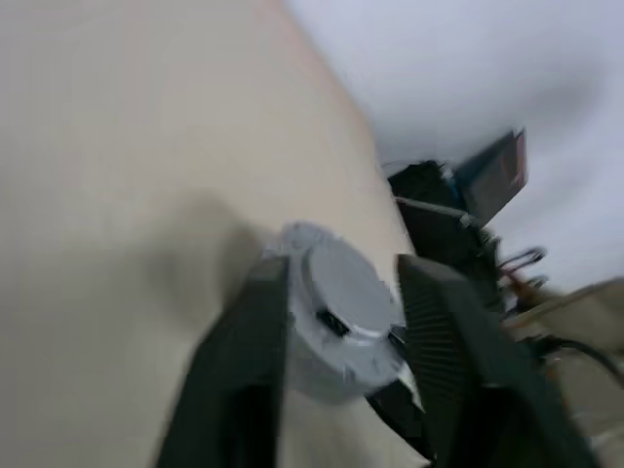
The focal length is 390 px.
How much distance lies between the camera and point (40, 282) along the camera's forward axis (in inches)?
4.78

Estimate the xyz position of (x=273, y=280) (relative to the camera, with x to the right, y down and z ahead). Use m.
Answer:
(-0.007, 0.010, 0.080)

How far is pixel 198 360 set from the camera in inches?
2.69

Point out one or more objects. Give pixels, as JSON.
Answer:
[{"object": "round silver-grey disc", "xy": [342, 288]}]

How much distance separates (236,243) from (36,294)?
0.386 ft

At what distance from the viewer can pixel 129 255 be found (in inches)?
6.13

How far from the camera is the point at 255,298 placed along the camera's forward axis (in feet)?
0.245

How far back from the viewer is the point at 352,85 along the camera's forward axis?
2.368 ft

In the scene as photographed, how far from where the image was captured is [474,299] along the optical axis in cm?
7.4

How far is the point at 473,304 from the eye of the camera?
7.3cm

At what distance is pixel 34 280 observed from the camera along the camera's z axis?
0.120m

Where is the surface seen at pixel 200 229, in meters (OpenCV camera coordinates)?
(-0.057, -0.001, 0.203)

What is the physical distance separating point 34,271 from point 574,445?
0.144 m

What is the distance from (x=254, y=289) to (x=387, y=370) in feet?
0.309
